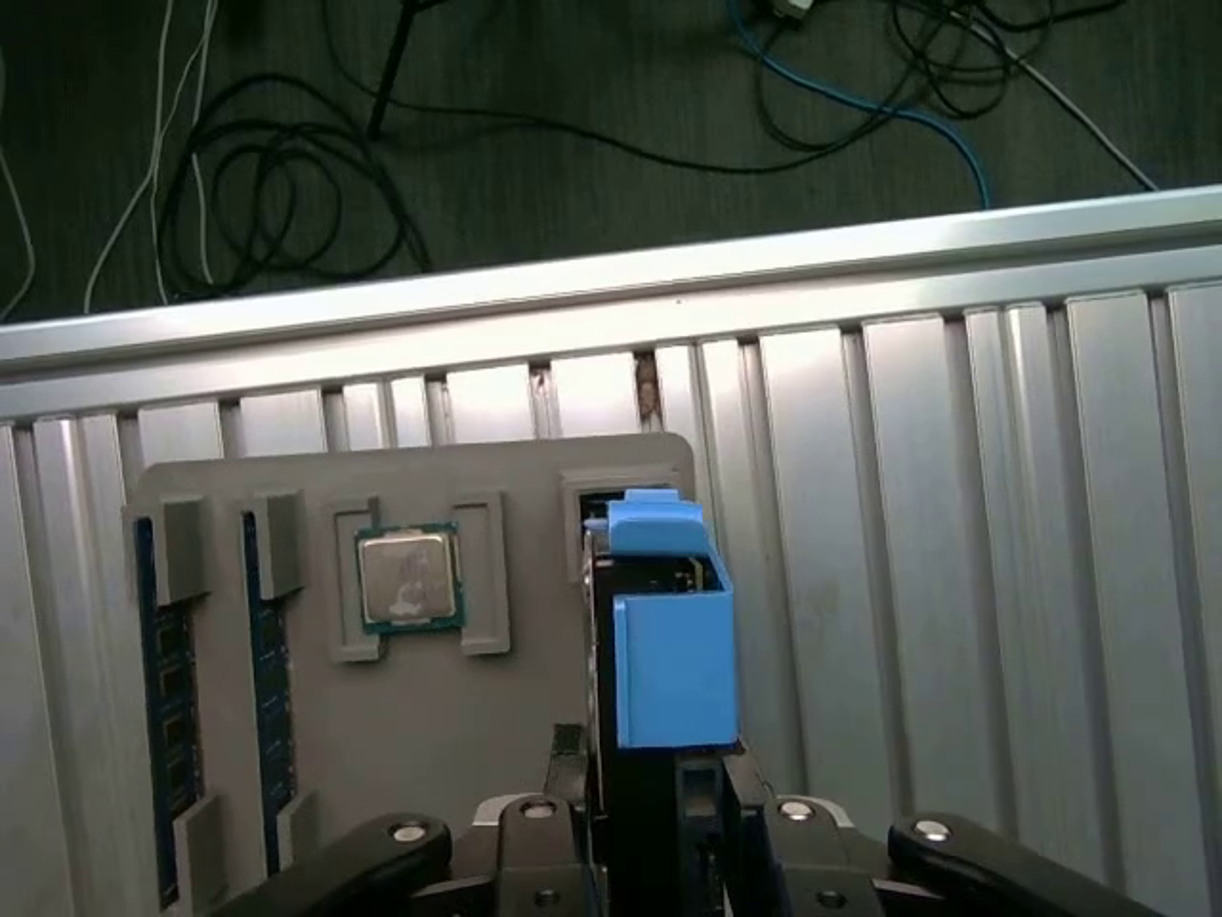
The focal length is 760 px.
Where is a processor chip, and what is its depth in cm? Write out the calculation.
Location: (409, 564)
Edges: (405, 529), (414, 630)
Size in pixels = √((414 − 405)² + (630 − 529)²) = 101 px
Real size ≈ 3.6 cm
Distance = focal length × real size ÷ size in pixels = 760 × 3.6 ÷ 101 = 27.1 cm
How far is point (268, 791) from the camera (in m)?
0.260
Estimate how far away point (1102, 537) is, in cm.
29.0
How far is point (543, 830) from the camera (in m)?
0.101
